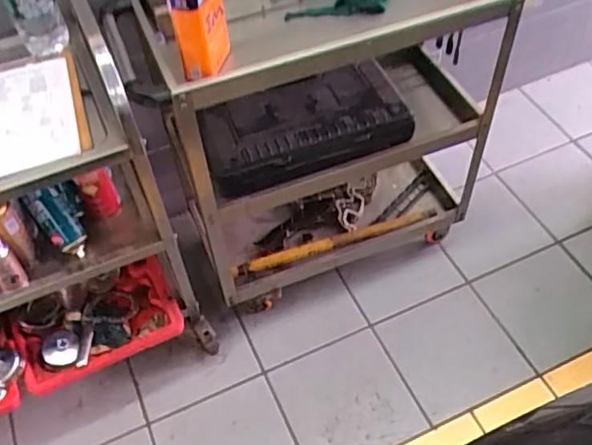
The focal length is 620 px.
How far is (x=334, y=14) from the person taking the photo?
1.286m

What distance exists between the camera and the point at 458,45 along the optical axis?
64.07 inches

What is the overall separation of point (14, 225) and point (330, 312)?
824mm

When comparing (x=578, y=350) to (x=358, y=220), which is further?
(x=358, y=220)

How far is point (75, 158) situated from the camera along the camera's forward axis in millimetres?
1017

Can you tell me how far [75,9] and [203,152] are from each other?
342mm

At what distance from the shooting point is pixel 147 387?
158.0 cm

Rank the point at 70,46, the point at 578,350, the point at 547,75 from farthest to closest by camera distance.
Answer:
1. the point at 547,75
2. the point at 578,350
3. the point at 70,46

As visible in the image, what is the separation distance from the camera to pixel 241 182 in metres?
1.346

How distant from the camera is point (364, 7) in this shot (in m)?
1.222

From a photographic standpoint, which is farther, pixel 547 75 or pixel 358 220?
pixel 547 75

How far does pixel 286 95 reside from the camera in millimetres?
1394

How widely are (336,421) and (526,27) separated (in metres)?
1.344

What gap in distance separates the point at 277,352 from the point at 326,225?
372mm

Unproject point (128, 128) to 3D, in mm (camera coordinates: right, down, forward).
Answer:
(-285, -161, 1056)

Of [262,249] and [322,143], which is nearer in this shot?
[322,143]

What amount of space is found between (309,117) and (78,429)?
943mm

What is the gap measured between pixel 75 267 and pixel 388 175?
2.966ft

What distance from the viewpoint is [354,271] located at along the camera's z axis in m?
1.692

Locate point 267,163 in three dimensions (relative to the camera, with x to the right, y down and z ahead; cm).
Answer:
(-6.1, -12.6, 132.7)

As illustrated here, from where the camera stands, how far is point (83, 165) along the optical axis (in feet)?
3.420

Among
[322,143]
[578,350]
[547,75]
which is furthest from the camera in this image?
[547,75]

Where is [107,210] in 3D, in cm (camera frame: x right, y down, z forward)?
(-40.3, -2.7, 132.5)
